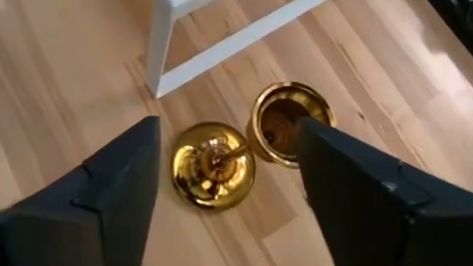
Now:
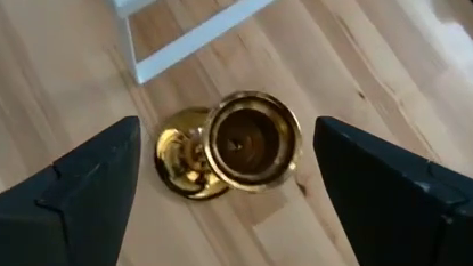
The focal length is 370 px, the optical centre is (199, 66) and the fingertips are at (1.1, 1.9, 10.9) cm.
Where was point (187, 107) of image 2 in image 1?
[200, 122]
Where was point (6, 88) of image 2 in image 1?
[27, 97]
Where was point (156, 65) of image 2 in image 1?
[174, 80]
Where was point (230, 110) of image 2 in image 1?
[269, 101]
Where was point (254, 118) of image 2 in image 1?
[286, 110]
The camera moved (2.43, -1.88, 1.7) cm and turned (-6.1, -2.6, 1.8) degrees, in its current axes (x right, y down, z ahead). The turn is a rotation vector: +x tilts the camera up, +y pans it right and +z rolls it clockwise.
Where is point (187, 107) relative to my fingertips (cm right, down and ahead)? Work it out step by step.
Same point in image 1: (200, 122)
Lens distortion: small
Corrected for the turn = (200, 122) rotated by (6.1, 2.6, -1.8) degrees = (218, 82)
Disparity in x = 218 − 187 = 31 px
Pixels from centre = 218 − 199 = 19 px
Depth = (focal length × move right − pixels from centre × move ahead) / disparity = (370 × 2.43 − 19 × 1.7) / 31 = (899.1 − 32.3) / 31 = 866.8 / 31 = 28.0 cm
Right of the camera = (x − centre x) × depth / focal length = (187 − 199) × 28.0 / 370 = -0.9 cm
Down from the camera = (y − centre y) × depth / focal length = (107 − 66) × 28.0 / 370 = 3.1 cm
Offset = (right, down, depth) − fingertips = (-0.9, 3.1, 28.0) − (1.1, 1.9, 10.9) = (-2.0, 1.2, 17.1) cm
Between the fingers? no
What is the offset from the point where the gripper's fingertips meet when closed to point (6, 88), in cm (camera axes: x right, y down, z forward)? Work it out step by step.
Same point in image 1: (27, 97)
Lens distortion: small
Corrected for the turn = (27, 97) rotated by (6.1, 2.6, -1.8) degrees = (48, 62)
Disparity in x = 48 − 6 = 42 px
Pixels from centre = 48 − 199 = -151 px
Depth = (focal length × move right − pixels from centre × move ahead) / disparity = (370 × 2.43 − (-151) × 1.7) / 42 = (899.1 − (-256.7)) / 42 = 1155.8 / 42 = 27.5 cm
Right of the camera ≈ -14.5 cm
Down from the camera ≈ 1.7 cm
Offset = (right, down, depth) − fingertips = (-14.5, 1.7, 27.5) − (1.1, 1.9, 10.9) = (-15.6, -0.2, 16.6) cm
Between the fingers? no
